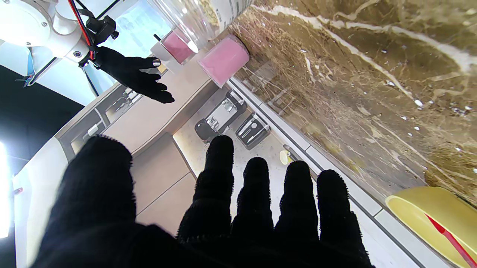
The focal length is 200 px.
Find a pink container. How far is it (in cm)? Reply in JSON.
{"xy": [227, 57], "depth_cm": 35.0}
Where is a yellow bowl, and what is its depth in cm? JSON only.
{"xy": [418, 201], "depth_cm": 18.7}
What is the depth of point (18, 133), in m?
3.02
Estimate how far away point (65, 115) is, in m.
3.62
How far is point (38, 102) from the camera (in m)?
3.27
